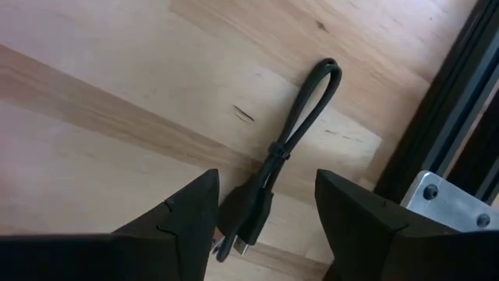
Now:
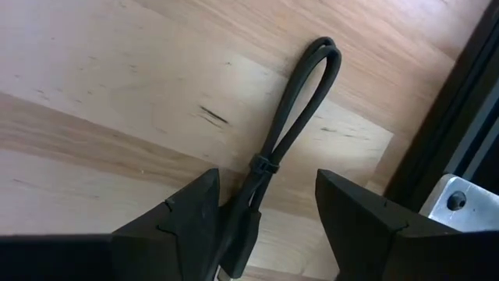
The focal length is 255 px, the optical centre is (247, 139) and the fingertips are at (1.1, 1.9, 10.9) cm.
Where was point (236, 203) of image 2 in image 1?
[252, 185]
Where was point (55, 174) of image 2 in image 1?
[118, 151]
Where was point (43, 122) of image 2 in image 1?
[116, 109]
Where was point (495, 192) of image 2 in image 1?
[460, 186]
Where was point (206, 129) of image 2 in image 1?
[237, 124]
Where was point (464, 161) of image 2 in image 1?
[437, 159]
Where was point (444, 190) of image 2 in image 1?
[420, 183]
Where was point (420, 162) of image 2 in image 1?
[403, 162]
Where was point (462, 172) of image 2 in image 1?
[436, 169]
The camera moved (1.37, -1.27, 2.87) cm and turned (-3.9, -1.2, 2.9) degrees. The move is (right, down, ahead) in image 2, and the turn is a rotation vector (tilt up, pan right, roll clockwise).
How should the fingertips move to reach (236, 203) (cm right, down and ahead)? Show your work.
Match in image 1: (252, 185)
Lens distortion: small
Without the rotation = (252, 185) rotated by (3.9, 1.2, -2.9) degrees = (259, 167)
Disparity in y = 167 − 203 = -36 px
Pixels from centre = 167 − 139 = 28 px
Depth = (focal length × move down − pixels from centre × move ahead) / disparity = (255 × (-1.27) − 28 × 2.87) / (-36) = (-323.85 − 80.36) / (-36) = -404.21 / (-36) = 11.2 cm
Right of the camera = (x − centre x) × depth / focal length = (236 − 247) × 11.2 / 255 = -0.5 cm
Down from the camera = (y − centre y) × depth / focal length = (203 − 139) × 11.2 / 255 = 2.8 cm
Offset = (right, down, depth) − fingertips = (-0.5, 2.8, 11.2) − (1.1, 1.9, 10.9) = (-1.6, 0.9, 0.3) cm
Between the fingers? maybe
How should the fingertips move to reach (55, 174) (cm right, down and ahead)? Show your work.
Match in image 1: (118, 151)
Lens distortion: small
Without the rotation = (118, 151) rotated by (3.9, 1.2, -2.9) degrees = (125, 140)
Disparity in x = 125 − 55 = 70 px
Pixels from centre = 125 − 247 = -122 px
Depth = (focal length × move right − pixels from centre × move ahead) / disparity = (255 × 1.37 − (-122) × 2.87) / 70 = (349.35 − (-350.14)) / 70 = 699.49 / 70 = 10.0 cm
Right of the camera = (x − centre x) × depth / focal length = (55 − 247) × 10.0 / 255 = -7.5 cm
Down from the camera = (y − centre y) × depth / focal length = (174 − 139) × 10.0 / 255 = 1.4 cm
Offset = (right, down, depth) − fingertips = (-7.5, 1.4, 10.0) − (1.1, 1.9, 10.9) = (-8.6, -0.5, -0.9) cm
Between the fingers? no
